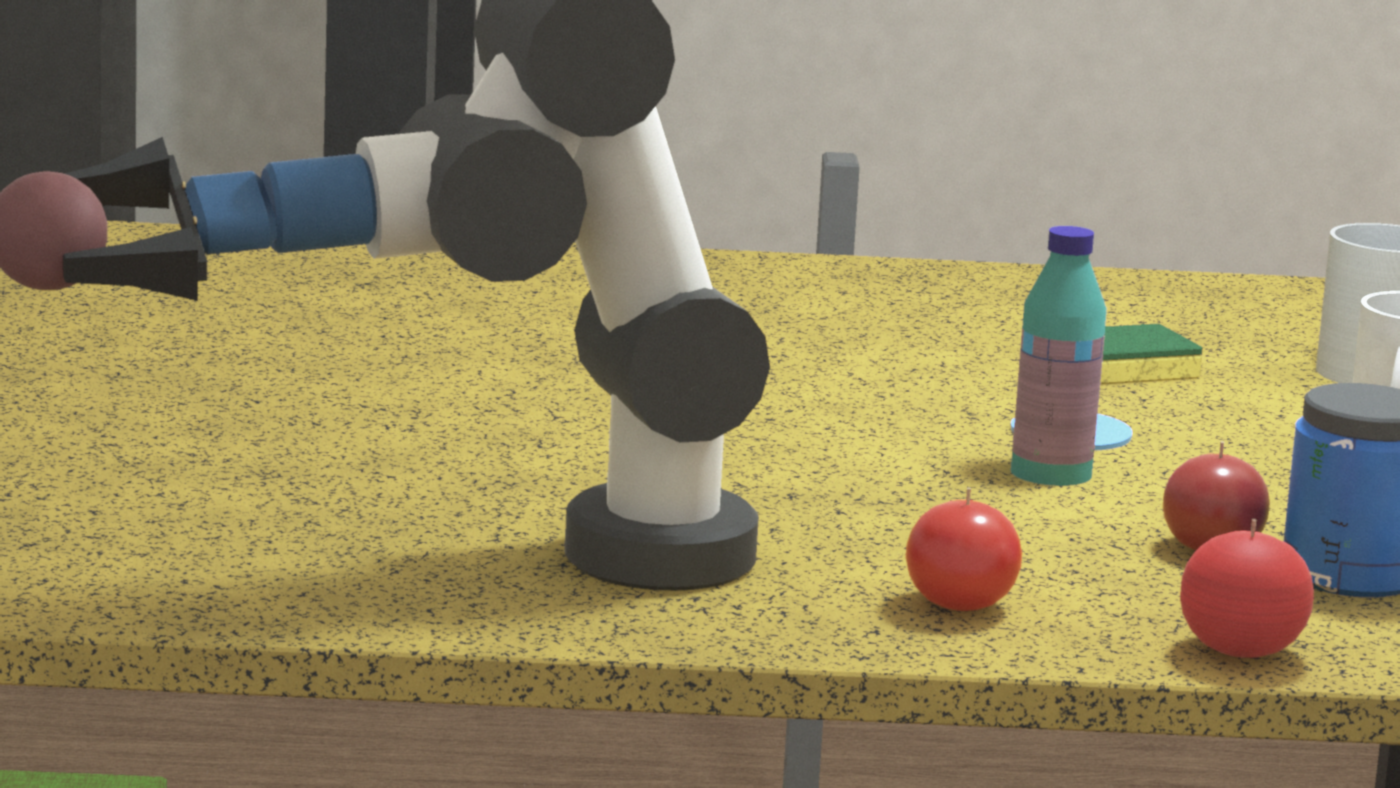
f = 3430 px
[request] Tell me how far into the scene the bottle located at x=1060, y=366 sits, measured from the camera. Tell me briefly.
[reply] 229 cm from the camera.
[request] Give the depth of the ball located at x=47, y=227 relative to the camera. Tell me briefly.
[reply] It's roughly 189 cm from the lens.
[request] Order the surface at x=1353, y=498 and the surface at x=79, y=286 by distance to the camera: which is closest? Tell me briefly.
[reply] The closer one is the surface at x=1353, y=498.
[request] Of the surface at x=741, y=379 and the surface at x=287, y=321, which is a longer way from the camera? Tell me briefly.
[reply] That would be the surface at x=287, y=321.
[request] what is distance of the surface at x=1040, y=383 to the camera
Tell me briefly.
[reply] 229 cm, roughly.
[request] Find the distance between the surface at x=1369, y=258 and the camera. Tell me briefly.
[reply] The depth is 255 cm.
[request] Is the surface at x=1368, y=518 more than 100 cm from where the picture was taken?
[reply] yes
